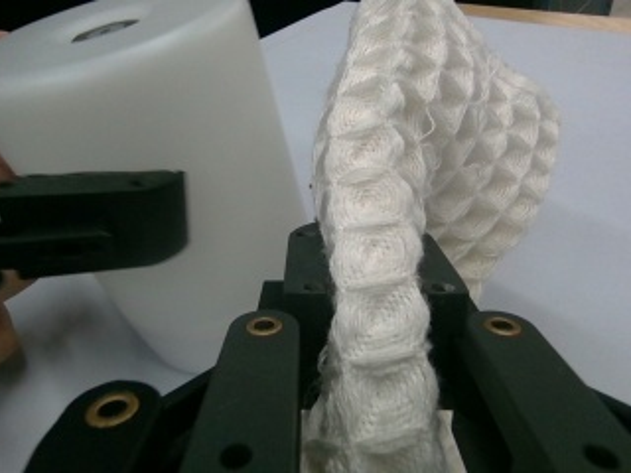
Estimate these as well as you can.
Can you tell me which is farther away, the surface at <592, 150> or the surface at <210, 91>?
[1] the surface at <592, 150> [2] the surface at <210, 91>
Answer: 1
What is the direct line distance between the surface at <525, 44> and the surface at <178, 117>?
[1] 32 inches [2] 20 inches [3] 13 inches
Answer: 3
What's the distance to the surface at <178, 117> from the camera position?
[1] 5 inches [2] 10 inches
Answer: 1
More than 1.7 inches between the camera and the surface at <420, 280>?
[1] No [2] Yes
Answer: 2
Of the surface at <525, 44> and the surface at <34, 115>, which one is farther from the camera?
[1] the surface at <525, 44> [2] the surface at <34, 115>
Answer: 1
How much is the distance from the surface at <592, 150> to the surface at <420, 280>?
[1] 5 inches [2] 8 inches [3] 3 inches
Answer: 2
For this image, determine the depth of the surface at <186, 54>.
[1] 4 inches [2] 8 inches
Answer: 1
